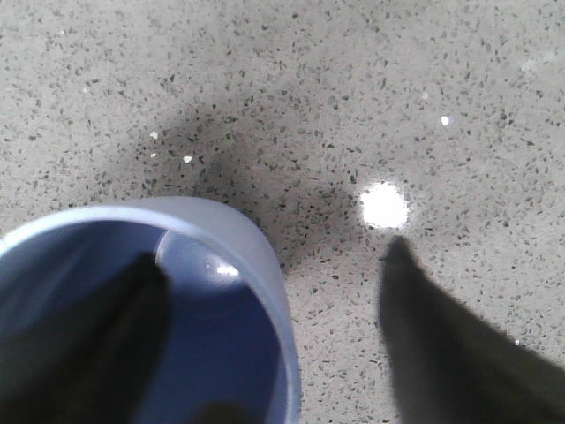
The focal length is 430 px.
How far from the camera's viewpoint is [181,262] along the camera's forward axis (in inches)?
7.55

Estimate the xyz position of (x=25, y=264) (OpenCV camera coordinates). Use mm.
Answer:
(-60, 17, 102)

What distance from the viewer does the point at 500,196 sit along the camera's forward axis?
18.8 cm

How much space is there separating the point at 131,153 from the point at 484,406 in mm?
169

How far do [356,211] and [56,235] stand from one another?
123 mm

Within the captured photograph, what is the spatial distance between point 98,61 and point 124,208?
0.426ft

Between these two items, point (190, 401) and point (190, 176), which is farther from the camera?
point (190, 176)

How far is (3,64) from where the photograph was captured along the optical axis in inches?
7.56

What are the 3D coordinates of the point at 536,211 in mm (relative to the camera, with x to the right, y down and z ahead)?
(109, 8, 188)

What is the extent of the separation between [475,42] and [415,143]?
4.8 centimetres

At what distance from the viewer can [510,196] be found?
188 mm

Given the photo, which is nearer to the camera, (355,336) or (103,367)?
(103,367)

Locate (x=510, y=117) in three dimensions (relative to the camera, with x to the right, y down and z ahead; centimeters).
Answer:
(9.6, -3.2, 18.5)

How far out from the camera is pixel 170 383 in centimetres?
14.1

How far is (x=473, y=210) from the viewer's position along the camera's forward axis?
0.189 metres

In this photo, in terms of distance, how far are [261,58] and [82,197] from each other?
10.1 cm

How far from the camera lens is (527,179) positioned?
18.7 centimetres

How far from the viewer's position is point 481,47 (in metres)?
0.184

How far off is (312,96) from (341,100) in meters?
0.013

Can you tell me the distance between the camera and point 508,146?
0.186 metres

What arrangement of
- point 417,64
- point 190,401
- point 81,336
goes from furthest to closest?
point 417,64 > point 190,401 > point 81,336

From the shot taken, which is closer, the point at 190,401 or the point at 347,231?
the point at 190,401

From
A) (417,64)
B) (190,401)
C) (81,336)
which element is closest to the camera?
(81,336)
